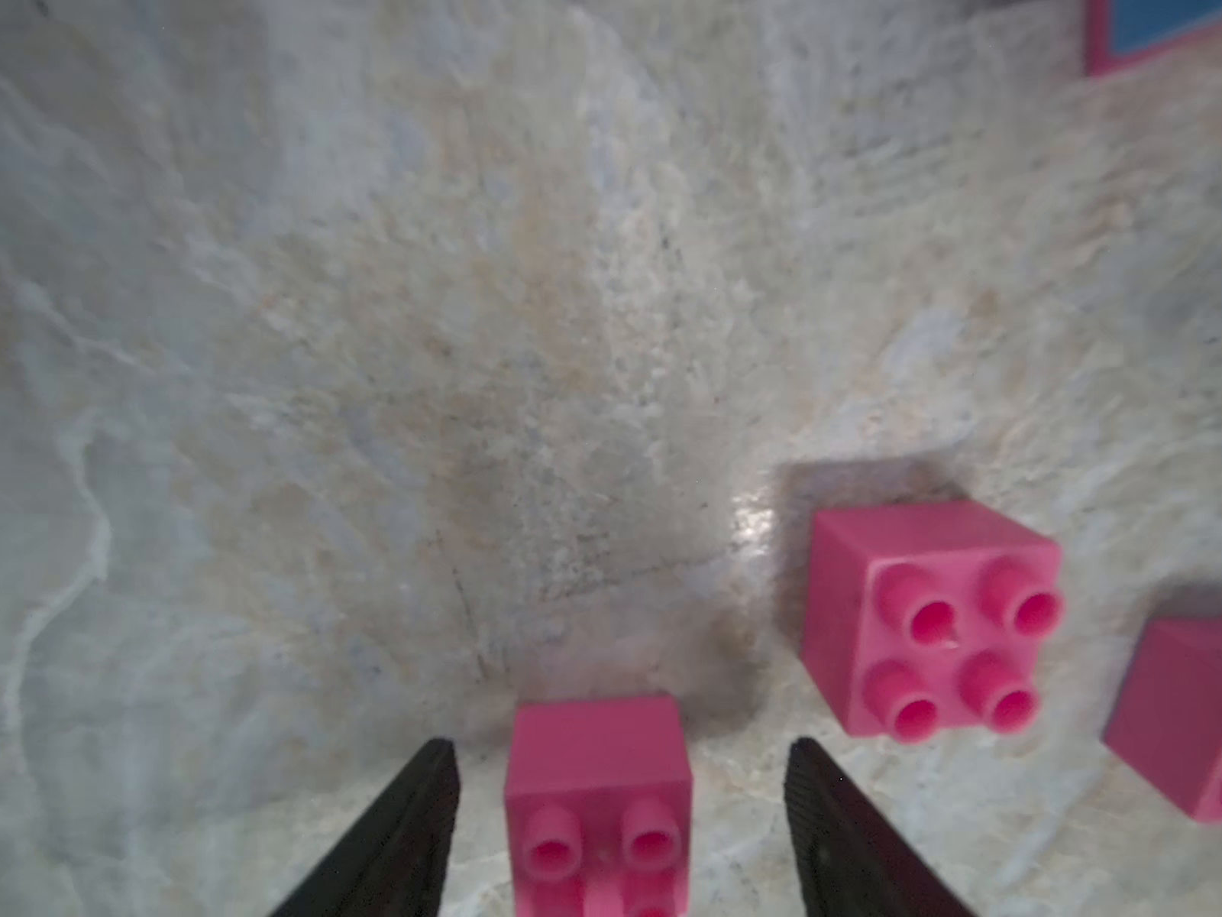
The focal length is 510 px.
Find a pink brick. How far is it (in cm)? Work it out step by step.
Location: (599, 801)
Edge pixels: (505, 806), (691, 806)
Size in pixels = 691 - 505 = 186 px
Real size ≈ 3.1 cm
Distance from the camera = focal length × real size / size in pixels = 510 × 3.1 / 186 = 8.5 cm
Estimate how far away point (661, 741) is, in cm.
9.2
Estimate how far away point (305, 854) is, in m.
0.108
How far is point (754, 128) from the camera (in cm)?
7.5
